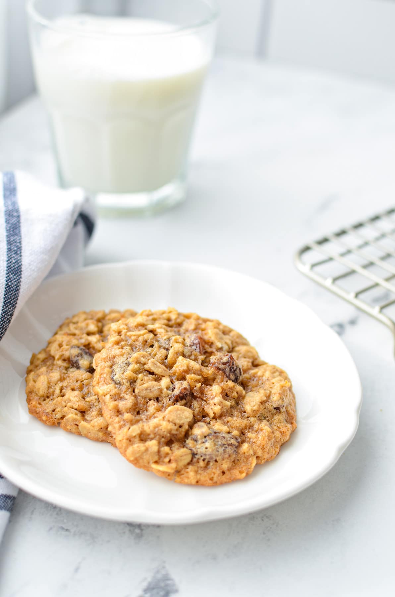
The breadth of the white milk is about 8.1 centimetres.
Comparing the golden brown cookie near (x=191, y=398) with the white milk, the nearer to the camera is the golden brown cookie.
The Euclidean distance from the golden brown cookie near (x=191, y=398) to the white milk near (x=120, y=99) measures 15.8 centimetres.
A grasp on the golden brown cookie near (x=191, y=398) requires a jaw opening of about 7.0 centimetres.
